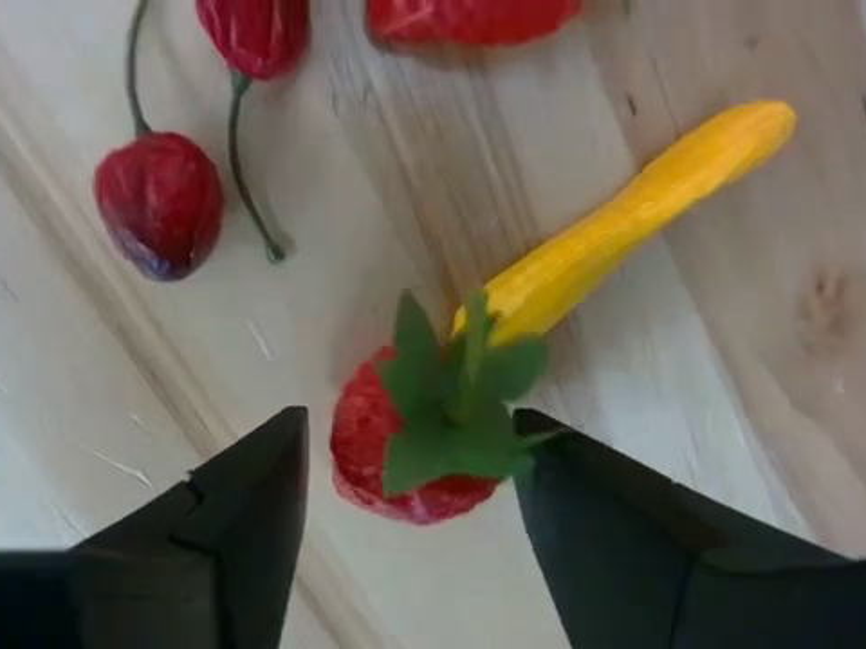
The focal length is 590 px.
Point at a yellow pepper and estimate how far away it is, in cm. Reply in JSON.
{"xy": [641, 208], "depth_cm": 10.0}
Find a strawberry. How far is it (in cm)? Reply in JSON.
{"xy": [412, 438], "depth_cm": 9.4}
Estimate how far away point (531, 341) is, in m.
0.107
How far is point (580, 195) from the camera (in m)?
0.107
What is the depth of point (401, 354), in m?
0.105
